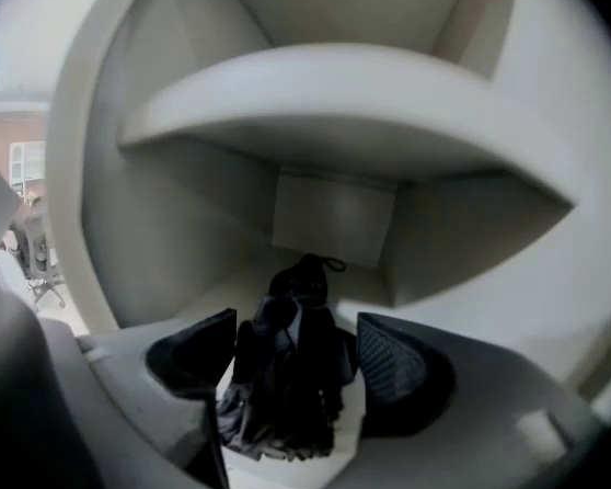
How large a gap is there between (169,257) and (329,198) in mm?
330

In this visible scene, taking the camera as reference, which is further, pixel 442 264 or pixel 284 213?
pixel 284 213

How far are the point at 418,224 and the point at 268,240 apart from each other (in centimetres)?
32.0

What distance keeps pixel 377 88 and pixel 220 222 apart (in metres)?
0.233

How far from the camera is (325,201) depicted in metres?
0.380

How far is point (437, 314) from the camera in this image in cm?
14.6

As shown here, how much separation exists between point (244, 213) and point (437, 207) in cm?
29.1

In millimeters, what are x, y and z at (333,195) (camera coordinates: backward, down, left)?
(-373, -113, -66)

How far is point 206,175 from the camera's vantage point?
0.548ft

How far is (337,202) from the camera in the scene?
0.377 metres

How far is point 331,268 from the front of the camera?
0.378m

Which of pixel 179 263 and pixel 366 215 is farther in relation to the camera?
pixel 366 215

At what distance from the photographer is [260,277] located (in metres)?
0.291

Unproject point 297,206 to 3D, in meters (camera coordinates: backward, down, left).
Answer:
(-0.394, -0.092, 0.020)

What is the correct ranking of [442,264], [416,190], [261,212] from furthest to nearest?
[261,212]
[416,190]
[442,264]

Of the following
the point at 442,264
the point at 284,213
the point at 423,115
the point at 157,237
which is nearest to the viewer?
the point at 423,115

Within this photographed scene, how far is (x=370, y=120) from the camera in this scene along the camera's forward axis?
4.8 cm

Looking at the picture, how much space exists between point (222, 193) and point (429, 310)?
298mm

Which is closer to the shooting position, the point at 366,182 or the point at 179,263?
the point at 179,263

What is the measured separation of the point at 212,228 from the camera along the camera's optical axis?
0.676 ft

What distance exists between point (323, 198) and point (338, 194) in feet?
0.122

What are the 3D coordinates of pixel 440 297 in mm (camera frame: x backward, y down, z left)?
(-147, 58, -143)

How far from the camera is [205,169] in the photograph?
0.531 ft
